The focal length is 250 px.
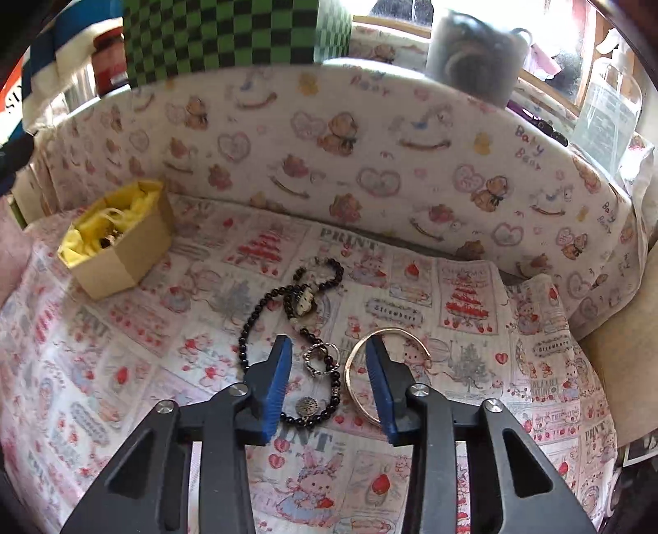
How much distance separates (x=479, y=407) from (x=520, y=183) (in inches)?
7.24

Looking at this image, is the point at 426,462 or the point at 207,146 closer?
the point at 426,462

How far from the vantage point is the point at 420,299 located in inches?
7.36

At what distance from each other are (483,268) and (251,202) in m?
0.237

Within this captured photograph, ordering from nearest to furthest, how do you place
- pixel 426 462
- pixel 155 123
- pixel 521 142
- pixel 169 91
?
pixel 426 462, pixel 521 142, pixel 169 91, pixel 155 123

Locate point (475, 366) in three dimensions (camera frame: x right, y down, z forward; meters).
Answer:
(0.107, 0.065, 0.154)

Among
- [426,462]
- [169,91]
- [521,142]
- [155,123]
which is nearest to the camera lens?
[426,462]

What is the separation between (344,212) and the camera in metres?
0.230

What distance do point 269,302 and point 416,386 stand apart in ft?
0.406

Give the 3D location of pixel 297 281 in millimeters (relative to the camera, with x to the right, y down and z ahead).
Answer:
(-23, 3, 188)

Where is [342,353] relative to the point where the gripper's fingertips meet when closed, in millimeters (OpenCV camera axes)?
(8, 12, 27)

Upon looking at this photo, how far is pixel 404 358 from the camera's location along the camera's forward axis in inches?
6.23

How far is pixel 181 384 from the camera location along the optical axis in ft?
0.423

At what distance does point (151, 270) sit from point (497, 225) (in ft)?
1.014

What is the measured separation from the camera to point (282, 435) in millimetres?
119

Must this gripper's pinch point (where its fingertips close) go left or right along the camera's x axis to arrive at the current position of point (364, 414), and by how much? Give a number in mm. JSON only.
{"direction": "right", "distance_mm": 20}

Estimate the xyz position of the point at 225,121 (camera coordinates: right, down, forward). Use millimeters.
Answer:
(-90, -136, 175)

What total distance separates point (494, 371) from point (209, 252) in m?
0.246

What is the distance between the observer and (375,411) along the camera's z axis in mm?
134

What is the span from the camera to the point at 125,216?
176 millimetres

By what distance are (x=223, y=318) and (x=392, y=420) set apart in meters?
0.134

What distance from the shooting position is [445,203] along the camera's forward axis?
0.193 metres

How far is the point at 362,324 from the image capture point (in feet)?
0.563

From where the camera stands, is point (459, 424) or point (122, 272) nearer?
point (459, 424)

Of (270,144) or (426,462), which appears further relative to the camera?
(270,144)

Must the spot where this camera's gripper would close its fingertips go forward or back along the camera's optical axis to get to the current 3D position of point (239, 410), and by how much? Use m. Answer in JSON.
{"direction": "back", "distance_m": 0.061}

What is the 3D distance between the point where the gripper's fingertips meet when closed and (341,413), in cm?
4.3
